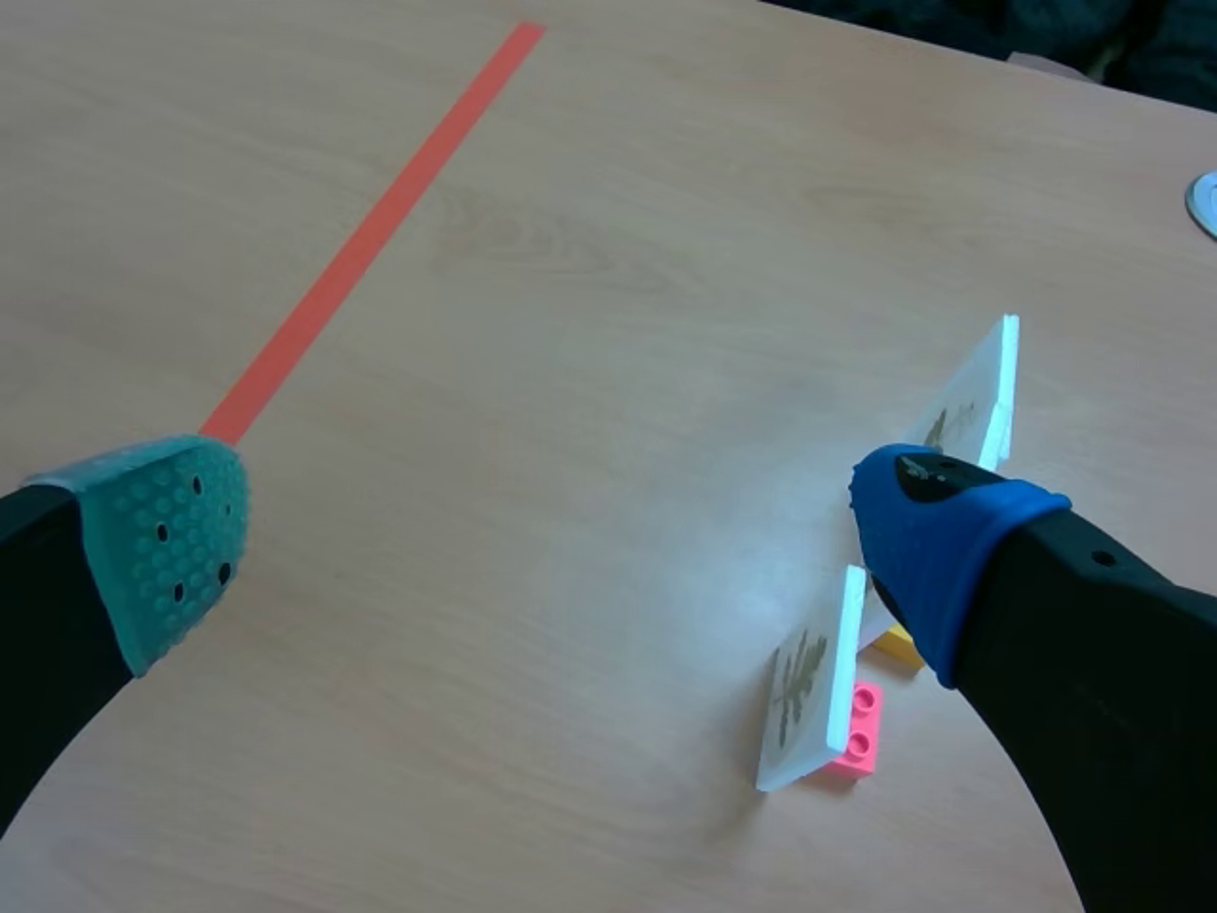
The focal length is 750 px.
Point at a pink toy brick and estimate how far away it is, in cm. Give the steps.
Position in the image: (856, 765)
Endpoints: (846, 776), (879, 686)
Size in pixels = sqrt((879 - 846)**2 + (776 - 686)**2) = 96 px
True size ~ 3.5 cm
Depth = focal length * true size / size in pixels = 750 * 3.5 / 96 = 27.3 cm
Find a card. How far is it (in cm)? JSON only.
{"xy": [818, 657], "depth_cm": 23.1}
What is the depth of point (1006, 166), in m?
0.464
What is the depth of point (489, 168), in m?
0.444
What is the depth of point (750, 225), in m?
0.429
